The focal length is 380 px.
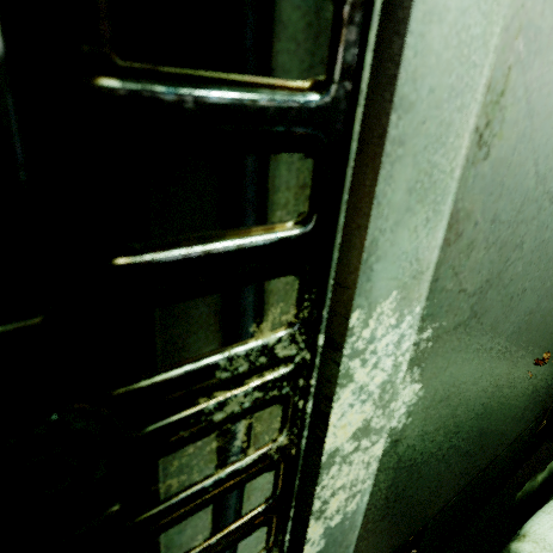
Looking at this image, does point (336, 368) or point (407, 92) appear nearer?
point (407, 92)

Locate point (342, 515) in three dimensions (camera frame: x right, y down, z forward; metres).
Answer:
(0.12, 0.41, 0.69)

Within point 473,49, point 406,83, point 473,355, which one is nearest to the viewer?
point 406,83

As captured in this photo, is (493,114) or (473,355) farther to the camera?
(473,355)

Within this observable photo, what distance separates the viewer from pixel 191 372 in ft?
1.25

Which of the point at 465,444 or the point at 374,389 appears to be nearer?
the point at 374,389

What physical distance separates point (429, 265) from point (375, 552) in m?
0.89

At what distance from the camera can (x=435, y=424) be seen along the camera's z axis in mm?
877

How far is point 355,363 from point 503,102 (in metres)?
0.40

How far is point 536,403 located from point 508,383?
547 mm

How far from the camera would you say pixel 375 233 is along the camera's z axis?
0.40 metres

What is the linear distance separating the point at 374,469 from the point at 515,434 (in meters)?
1.13

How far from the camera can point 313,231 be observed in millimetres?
391

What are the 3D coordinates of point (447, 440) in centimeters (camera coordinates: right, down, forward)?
(44, 41, 98)

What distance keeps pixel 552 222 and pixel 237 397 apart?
2.47 ft

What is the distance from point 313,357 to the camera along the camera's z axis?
19.4 inches

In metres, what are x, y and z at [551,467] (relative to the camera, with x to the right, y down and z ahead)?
(0.99, 0.68, 1.38)

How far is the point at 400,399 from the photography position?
0.70 metres

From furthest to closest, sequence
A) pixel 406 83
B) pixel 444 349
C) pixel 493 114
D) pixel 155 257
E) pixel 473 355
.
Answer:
1. pixel 473 355
2. pixel 444 349
3. pixel 493 114
4. pixel 406 83
5. pixel 155 257

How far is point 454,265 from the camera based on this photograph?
602 mm

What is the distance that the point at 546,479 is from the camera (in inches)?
54.5

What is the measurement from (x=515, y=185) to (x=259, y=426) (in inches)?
21.5

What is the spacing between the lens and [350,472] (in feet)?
2.09
